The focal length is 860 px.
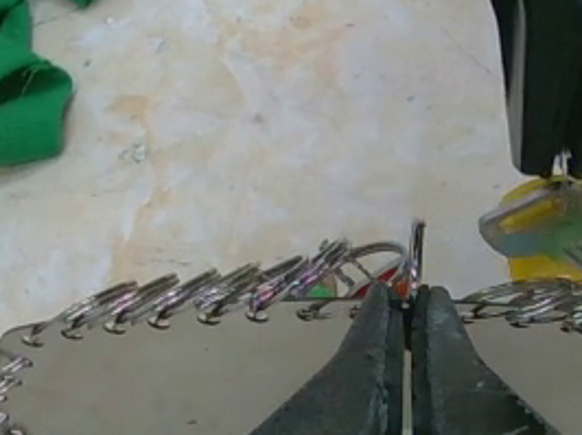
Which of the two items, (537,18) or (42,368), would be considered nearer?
(537,18)

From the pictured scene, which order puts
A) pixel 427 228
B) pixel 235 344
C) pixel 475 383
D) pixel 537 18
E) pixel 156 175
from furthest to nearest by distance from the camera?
pixel 156 175 → pixel 427 228 → pixel 235 344 → pixel 537 18 → pixel 475 383

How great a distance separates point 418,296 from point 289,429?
0.06 metres

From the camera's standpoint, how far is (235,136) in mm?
343

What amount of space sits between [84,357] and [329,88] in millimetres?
192

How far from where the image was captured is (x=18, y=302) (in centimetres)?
32.8

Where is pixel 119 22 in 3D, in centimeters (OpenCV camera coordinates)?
(-7.7, -8.8, 39.9)

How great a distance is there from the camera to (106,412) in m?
0.19

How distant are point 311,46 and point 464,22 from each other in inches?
2.53

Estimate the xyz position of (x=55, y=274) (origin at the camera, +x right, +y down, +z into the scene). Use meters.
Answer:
(-0.086, 0.021, 0.331)

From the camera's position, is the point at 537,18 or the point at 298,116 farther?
the point at 298,116

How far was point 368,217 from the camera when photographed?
305 mm

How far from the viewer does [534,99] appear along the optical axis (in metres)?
0.14

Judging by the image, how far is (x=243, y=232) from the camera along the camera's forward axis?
31.7 cm

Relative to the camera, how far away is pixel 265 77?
0.35 m

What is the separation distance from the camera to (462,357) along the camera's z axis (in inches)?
4.25

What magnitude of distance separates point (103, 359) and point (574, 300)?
0.09 m

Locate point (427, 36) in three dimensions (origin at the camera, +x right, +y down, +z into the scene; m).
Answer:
(0.056, -0.074, 0.343)

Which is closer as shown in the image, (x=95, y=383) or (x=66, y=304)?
(x=95, y=383)

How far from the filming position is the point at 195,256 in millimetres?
317

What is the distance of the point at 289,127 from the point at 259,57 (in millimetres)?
42

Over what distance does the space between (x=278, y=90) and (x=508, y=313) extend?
0.718ft

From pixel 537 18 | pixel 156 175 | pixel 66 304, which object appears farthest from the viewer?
pixel 156 175
